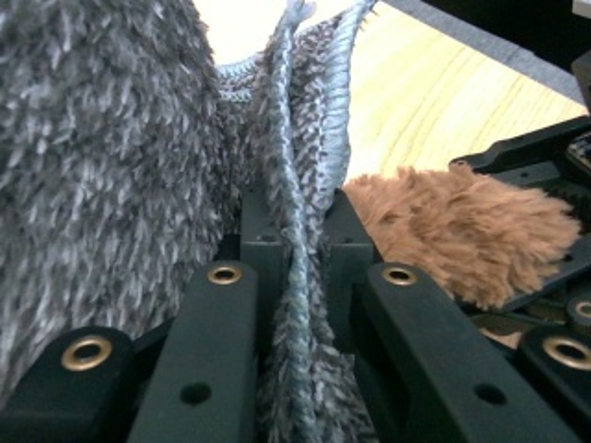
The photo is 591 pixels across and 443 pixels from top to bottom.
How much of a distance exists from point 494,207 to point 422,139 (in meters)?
0.17

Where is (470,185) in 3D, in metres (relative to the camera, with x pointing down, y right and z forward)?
(-0.011, 0.052, 0.123)

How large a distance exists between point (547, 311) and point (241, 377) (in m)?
0.12

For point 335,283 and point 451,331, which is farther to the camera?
point 335,283

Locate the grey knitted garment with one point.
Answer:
[39, 202]

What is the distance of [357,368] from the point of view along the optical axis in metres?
0.08

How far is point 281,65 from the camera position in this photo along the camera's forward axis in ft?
0.35

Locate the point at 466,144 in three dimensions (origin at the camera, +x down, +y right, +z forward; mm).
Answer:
(-53, 118, 287)

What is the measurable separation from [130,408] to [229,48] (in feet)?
0.98

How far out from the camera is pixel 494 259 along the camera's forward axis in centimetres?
12.6

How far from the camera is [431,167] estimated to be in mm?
273

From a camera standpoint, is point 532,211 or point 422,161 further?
point 422,161

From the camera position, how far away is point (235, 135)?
5.15 inches

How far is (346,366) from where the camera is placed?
83 mm

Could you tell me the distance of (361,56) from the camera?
1.053 feet

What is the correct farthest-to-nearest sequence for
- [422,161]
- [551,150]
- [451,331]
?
[422,161] > [551,150] > [451,331]

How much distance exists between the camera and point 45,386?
5.1cm
